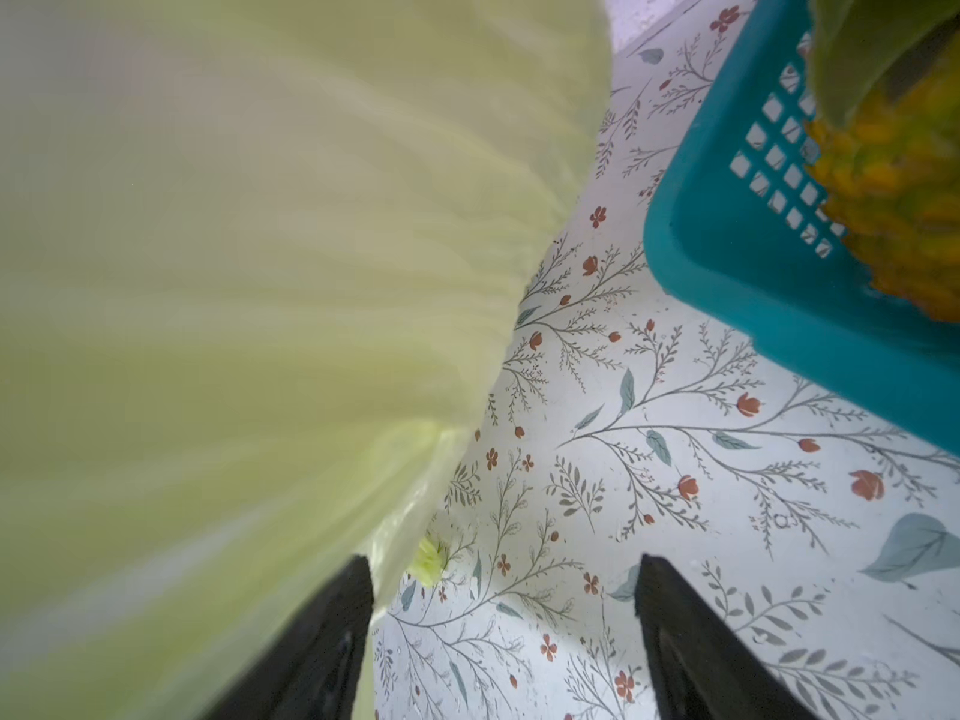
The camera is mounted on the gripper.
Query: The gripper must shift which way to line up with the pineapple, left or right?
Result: right
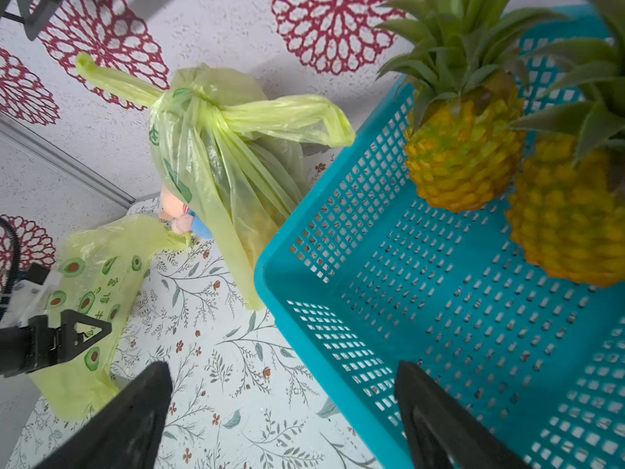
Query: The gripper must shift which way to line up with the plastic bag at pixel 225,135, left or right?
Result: left
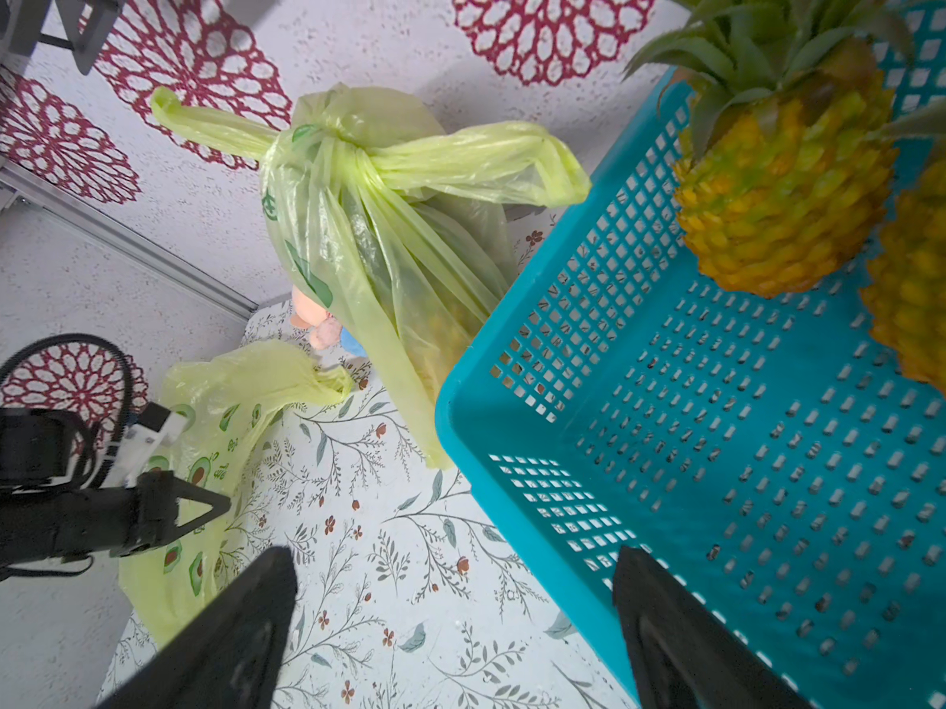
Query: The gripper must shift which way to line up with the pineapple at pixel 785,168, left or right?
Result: right
